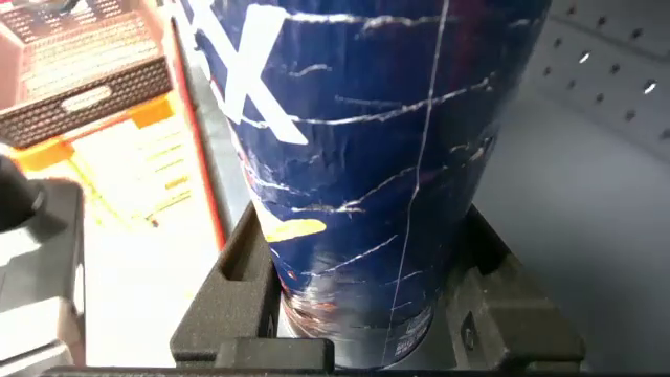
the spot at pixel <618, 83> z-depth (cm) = 25.1
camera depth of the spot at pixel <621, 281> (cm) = 20.3
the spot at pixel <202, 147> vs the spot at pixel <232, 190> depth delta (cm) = 4.4
